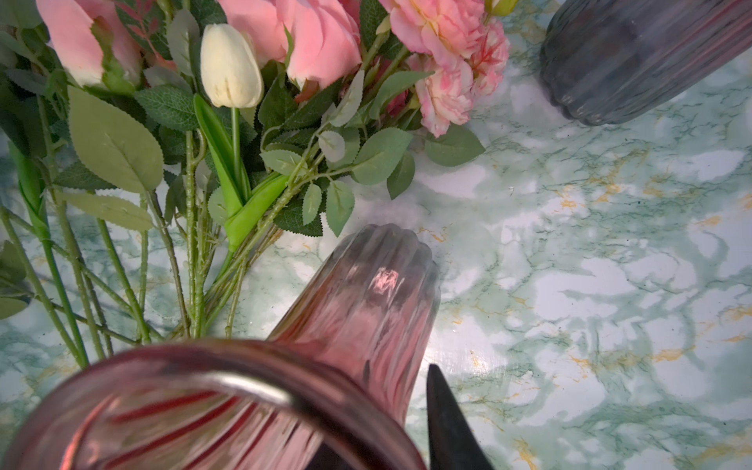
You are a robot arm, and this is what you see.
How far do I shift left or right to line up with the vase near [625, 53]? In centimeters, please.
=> right by 14.4
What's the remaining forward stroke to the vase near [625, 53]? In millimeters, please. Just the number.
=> 130
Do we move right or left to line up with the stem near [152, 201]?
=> left
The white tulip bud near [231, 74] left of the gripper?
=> yes
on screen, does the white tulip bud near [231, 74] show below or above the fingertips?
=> above
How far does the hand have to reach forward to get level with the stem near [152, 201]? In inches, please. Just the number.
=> 5.3
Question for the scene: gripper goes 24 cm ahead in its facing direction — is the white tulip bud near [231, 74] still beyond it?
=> no
